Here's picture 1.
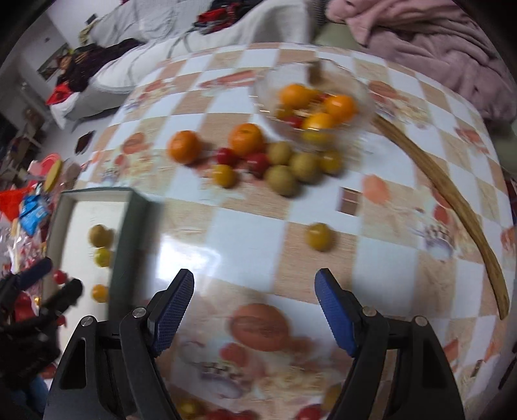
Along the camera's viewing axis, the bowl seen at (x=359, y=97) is 16.6 cm out.
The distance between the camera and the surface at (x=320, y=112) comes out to 17.2 cm.
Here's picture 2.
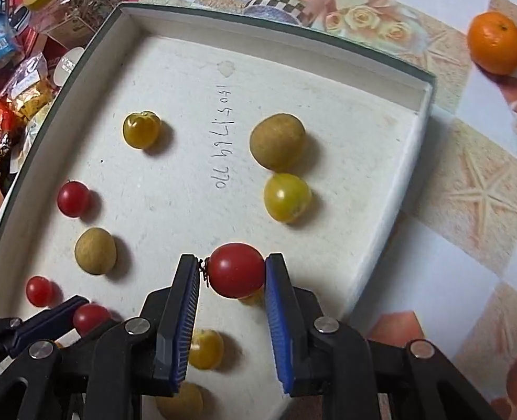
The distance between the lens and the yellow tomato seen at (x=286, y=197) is 14.4 cm.
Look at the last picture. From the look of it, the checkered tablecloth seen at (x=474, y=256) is 13.9 cm from the camera.
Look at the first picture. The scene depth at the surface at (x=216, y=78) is 26.6 cm.
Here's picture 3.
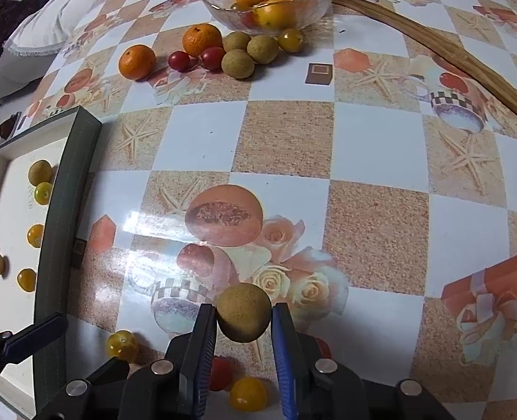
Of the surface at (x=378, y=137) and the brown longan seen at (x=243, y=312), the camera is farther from the surface at (x=378, y=137).
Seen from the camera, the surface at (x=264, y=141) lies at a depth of 19.6 cm.
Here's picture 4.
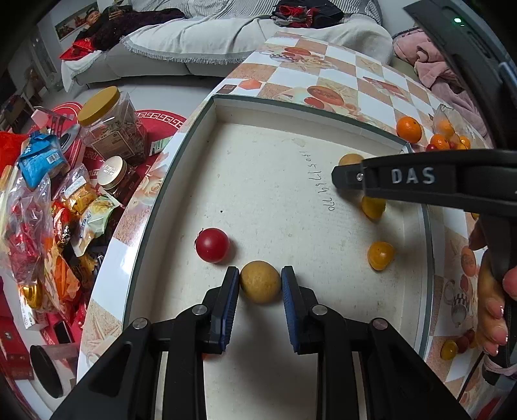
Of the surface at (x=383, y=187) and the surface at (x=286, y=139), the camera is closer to the surface at (x=383, y=187).
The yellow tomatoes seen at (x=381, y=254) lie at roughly 12.7 cm from the camera.
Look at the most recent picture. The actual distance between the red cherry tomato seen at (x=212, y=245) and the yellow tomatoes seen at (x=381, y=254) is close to 12.0 cm.
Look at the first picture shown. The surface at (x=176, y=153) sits 19.0 cm from the camera.
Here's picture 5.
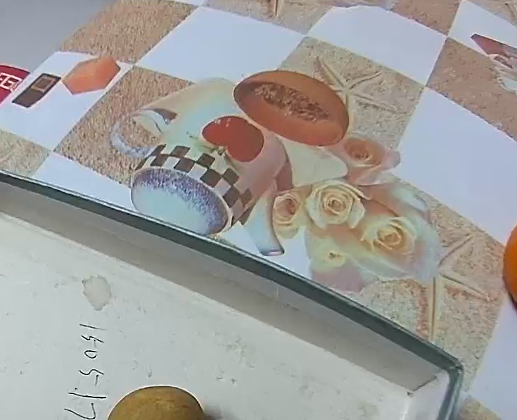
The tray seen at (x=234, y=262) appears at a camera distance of 12.2 cm.
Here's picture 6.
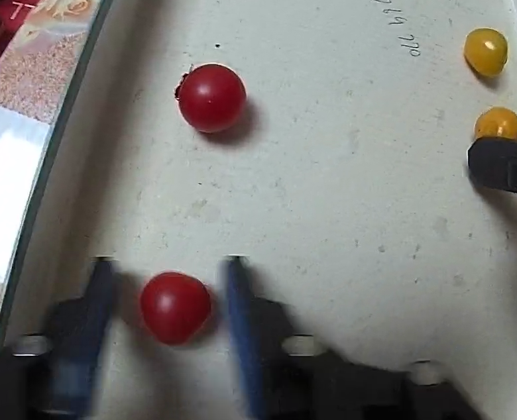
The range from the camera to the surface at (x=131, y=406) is 12.1 cm.
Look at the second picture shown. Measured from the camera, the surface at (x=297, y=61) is 16.9 cm away.
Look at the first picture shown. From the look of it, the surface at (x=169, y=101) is 27.0 cm from the camera.
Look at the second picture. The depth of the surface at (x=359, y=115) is 16.2 cm.
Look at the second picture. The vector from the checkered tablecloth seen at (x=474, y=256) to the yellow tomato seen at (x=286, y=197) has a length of 10.4 cm.
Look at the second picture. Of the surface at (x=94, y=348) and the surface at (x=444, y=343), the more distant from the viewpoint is the surface at (x=444, y=343).
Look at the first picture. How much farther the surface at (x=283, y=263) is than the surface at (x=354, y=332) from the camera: 9.8 cm.
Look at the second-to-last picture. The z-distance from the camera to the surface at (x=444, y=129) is 19.1 cm.
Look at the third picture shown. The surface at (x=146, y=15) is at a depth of 31.3 cm.
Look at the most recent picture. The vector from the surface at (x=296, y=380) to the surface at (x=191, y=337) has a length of 5.9 cm.
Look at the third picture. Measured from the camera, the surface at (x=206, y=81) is 23.1 cm away.
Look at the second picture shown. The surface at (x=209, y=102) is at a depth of 18.2 cm.
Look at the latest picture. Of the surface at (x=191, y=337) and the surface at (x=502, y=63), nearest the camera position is the surface at (x=191, y=337).
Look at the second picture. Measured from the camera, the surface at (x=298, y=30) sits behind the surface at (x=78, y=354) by 7.5 cm.
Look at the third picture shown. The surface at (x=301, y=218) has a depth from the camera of 17.2 cm.
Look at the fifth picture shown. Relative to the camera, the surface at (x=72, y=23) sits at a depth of 117.7 cm.
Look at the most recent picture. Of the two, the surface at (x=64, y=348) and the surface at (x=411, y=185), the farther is the surface at (x=411, y=185).
